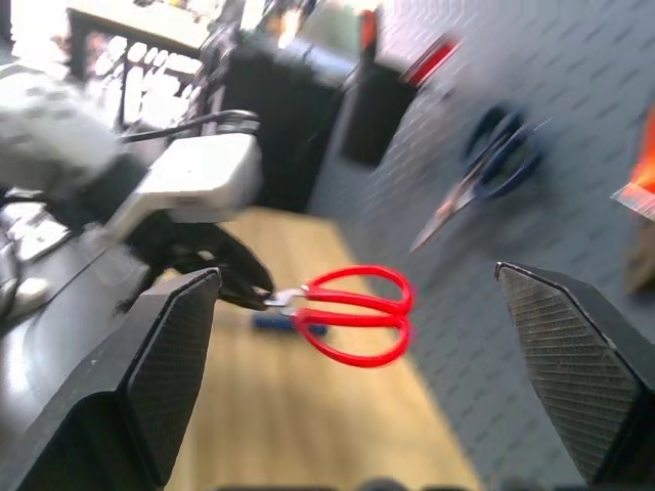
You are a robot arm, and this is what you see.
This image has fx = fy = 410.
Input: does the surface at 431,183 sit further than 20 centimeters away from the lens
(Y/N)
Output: Y
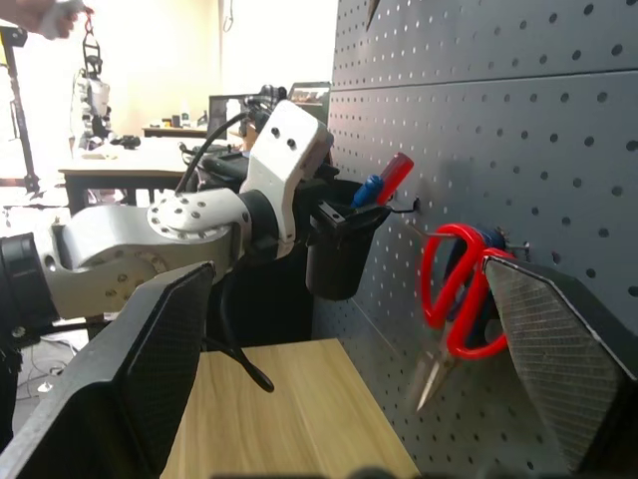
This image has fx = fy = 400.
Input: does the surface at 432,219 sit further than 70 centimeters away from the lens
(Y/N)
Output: N
